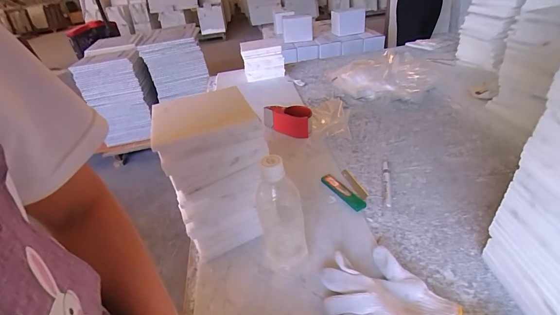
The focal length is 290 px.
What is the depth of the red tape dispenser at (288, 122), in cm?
82.1
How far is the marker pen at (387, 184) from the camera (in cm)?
62.2
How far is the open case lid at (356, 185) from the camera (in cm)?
64.9
